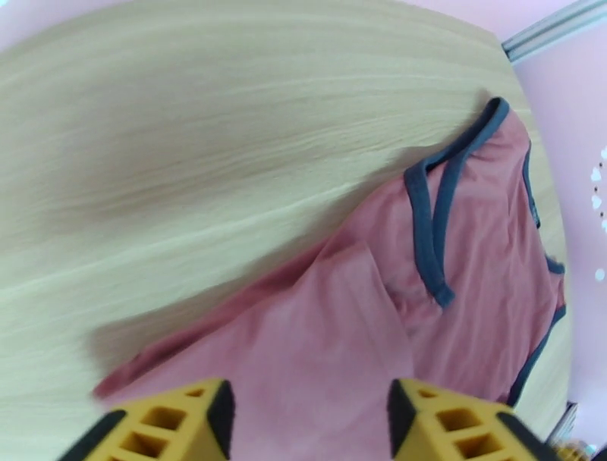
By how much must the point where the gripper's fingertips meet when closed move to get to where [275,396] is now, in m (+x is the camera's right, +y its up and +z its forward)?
(-0.023, -0.055, 0.096)

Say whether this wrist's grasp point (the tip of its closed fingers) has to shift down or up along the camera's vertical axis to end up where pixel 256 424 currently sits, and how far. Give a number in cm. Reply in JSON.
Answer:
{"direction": "down", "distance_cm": 7.4}

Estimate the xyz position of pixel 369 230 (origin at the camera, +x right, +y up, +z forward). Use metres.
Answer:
(0.041, 0.005, 0.212)

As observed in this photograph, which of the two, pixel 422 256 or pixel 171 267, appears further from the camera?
pixel 422 256

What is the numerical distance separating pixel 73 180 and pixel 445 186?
268mm

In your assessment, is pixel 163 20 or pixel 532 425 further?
pixel 532 425

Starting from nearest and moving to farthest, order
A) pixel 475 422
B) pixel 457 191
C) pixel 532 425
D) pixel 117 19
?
pixel 475 422 → pixel 117 19 → pixel 457 191 → pixel 532 425

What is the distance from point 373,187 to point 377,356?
12.3 centimetres

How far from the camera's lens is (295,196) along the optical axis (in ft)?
0.671

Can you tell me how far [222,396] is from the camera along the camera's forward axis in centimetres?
8.4

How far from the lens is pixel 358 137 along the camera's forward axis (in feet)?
0.745

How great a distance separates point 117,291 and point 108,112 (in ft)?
0.372

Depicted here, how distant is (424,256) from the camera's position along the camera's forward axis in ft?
0.723

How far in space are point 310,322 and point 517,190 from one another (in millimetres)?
286

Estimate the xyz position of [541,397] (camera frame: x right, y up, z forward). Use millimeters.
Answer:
(350, -240, 320)

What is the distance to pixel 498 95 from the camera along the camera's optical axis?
0.322 metres

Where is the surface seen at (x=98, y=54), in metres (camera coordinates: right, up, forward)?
(-0.151, 0.132, 0.158)

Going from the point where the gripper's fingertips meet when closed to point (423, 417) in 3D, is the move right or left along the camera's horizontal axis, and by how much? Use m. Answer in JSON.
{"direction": "right", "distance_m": 0.026}

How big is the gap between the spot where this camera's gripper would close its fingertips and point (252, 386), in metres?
0.108

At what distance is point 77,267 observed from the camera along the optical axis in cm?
14.9

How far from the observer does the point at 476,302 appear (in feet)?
0.859

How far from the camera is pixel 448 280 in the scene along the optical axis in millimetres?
248

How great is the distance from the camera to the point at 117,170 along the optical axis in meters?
0.163

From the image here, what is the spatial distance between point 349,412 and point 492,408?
0.539ft

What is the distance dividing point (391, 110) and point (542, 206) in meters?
0.275

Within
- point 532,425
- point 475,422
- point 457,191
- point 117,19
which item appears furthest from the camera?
point 532,425

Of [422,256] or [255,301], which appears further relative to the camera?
[422,256]
